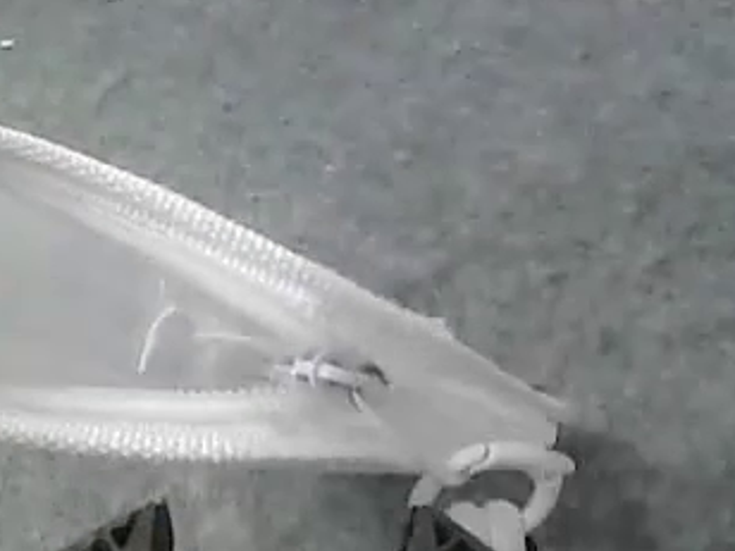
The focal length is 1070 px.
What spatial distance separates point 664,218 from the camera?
35.7cm

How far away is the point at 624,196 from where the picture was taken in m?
0.369

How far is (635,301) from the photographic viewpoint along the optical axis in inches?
13.18

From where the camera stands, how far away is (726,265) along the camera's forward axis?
337 mm

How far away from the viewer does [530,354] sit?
331mm

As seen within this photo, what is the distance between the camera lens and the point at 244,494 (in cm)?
32.5

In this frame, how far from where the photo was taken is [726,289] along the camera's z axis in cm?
33.1

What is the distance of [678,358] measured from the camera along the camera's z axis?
0.318 metres

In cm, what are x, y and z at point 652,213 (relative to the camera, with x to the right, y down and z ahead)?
(9.1, -2.0, 36.0)

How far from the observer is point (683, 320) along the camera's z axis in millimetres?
326
